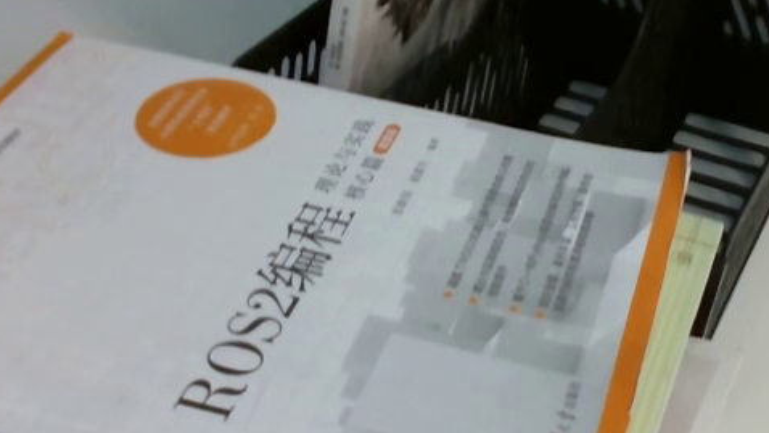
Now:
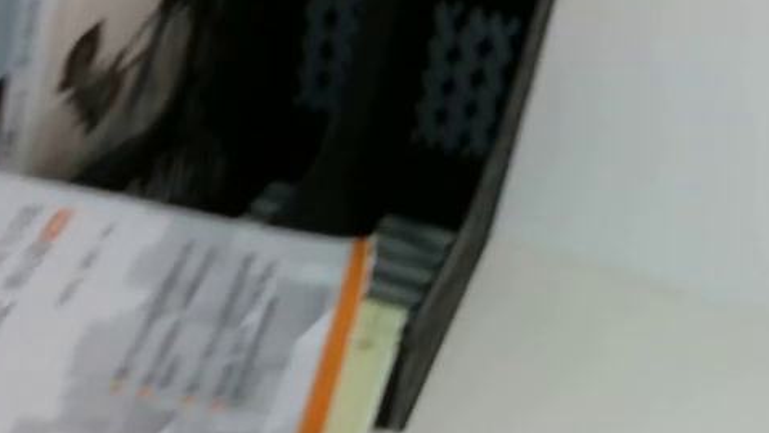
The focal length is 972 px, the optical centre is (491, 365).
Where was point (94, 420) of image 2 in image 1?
[429, 325]
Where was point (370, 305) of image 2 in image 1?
[688, 217]
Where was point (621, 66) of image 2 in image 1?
out of view
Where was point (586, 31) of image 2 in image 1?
out of view
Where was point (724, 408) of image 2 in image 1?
out of view
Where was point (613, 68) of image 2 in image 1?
out of view
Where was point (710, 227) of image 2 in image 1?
out of view
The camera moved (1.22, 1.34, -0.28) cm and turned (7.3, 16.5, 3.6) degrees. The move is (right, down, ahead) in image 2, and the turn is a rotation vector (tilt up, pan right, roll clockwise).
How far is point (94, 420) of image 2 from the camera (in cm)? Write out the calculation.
Match in image 1: (429, 325)
Lens distortion: small
Without the rotation = (429, 325) rotated by (-7.3, -16.5, -3.6) degrees = (135, 465)
Parallax in y = 465 − 420 = 45 px
Pixels from centre = 465 − 365 = 100 px
Depth = (focal length × move down − pixels from centre × move ahead) ÷ parallax = (972 × 1.34 − 100 × (-0.28)) ÷ 45 = (1302.48 − (-28)) ÷ 45 = 1330.48 ÷ 45 = 29.6 cm
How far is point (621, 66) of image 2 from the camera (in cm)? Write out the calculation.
Match in image 1: out of view, so can't triangulate
Estimated depth ≈ 59.4 cm
